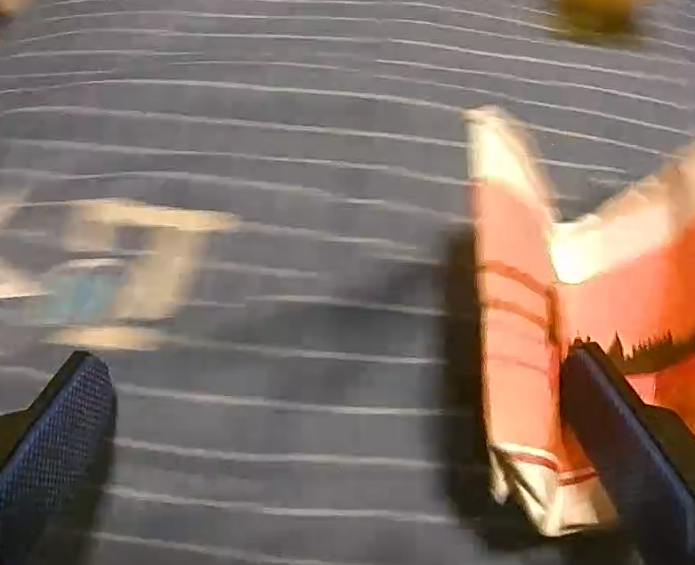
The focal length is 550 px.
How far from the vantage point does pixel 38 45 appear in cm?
17.2

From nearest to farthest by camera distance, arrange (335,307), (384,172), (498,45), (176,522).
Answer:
(176,522) < (335,307) < (384,172) < (498,45)

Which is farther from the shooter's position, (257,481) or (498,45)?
(498,45)

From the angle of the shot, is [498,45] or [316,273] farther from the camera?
[498,45]

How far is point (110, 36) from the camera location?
0.565 ft

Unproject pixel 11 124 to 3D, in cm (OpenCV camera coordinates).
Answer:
(-11.1, -4.9, 15.0)

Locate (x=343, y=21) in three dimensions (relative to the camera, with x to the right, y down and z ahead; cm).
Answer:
(-0.1, -9.0, 17.5)

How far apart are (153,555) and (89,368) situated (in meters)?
0.040

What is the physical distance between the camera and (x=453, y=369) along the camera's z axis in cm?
11.6

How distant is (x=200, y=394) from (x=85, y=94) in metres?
0.110

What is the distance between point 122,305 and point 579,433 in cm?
10.4

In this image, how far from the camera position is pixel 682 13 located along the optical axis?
0.187 meters

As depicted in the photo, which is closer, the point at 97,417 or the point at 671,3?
the point at 97,417

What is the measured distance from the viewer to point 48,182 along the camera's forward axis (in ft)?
0.452

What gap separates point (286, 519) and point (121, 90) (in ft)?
0.447

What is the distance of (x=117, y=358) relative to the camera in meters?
0.114

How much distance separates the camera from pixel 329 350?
0.117 metres

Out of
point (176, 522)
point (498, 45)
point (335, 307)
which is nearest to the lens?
point (176, 522)

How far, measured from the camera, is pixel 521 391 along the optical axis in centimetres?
9.6

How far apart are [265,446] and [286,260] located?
0.044 meters

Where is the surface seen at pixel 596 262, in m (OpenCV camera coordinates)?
(0.060, -0.003, 0.123)

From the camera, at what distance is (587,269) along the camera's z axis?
0.405 feet

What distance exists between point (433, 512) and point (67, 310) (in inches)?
3.68
